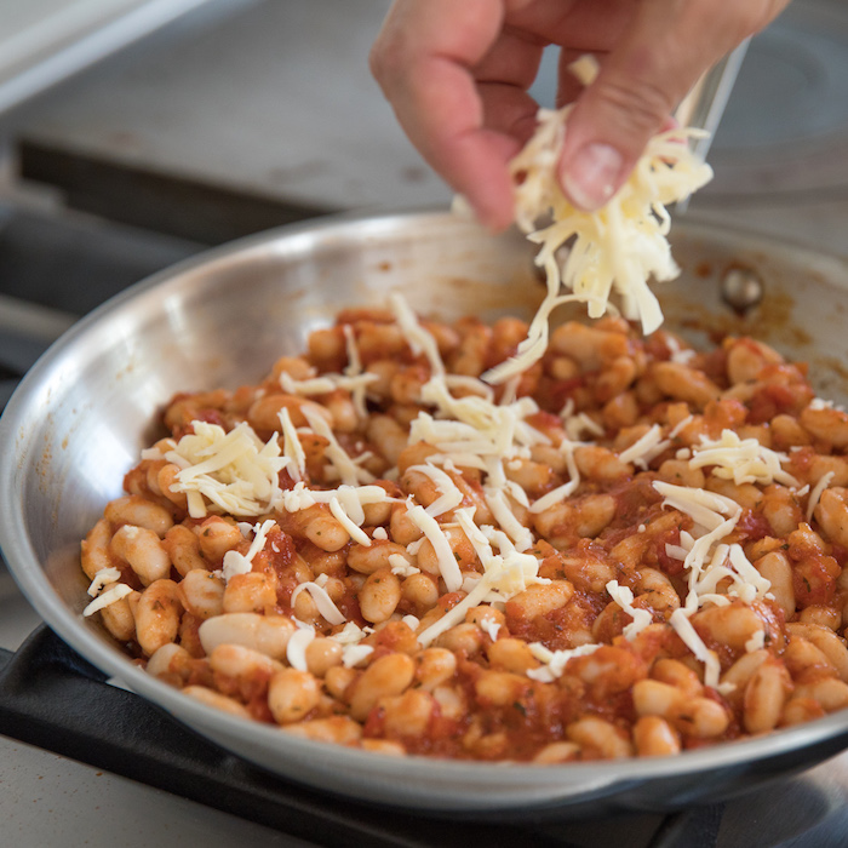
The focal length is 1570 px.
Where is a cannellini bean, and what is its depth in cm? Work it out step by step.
Pixel: (247, 632)
Edge pixels: (199, 630), (291, 634)
Size in pixels = sqrt((291 - 199)^2 + (634 - 630)^2) = 92 px
True size: about 1.9 cm
Depth = focal length * true size / size in pixels = 1570 * 1.9 / 92 = 32.4 cm
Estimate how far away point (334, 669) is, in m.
0.317
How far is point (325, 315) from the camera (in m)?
0.452
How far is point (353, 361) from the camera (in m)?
0.426
